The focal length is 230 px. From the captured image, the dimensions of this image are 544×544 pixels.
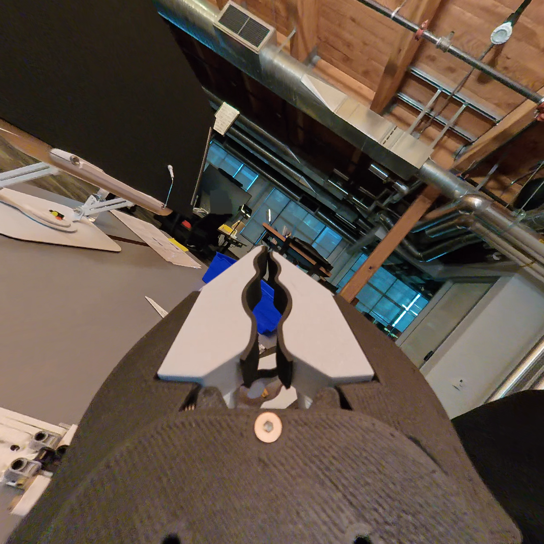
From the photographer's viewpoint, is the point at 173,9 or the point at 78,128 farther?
the point at 173,9

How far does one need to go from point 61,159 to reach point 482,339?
3700 millimetres

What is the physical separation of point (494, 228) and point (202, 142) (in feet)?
9.532

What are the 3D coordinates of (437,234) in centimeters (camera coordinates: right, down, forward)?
(215.1, -49.2, 296.9)

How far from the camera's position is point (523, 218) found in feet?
7.501

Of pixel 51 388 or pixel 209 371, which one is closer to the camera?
pixel 209 371

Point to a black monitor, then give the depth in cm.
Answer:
(88, 88), 31.0 cm

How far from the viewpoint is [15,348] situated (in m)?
0.202

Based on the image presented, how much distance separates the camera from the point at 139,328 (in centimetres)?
33.5

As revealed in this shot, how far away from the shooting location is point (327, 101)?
2.604m

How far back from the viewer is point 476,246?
325.8cm

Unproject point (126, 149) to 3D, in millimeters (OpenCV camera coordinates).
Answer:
(-246, -208, 387)

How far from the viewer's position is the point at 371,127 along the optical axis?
8.369ft

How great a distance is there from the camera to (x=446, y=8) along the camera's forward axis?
194.0 cm

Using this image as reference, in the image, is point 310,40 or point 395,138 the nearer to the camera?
point 395,138

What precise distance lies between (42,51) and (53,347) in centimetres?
32.7

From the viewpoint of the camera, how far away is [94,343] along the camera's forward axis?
260 millimetres

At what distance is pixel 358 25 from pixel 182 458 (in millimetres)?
3806
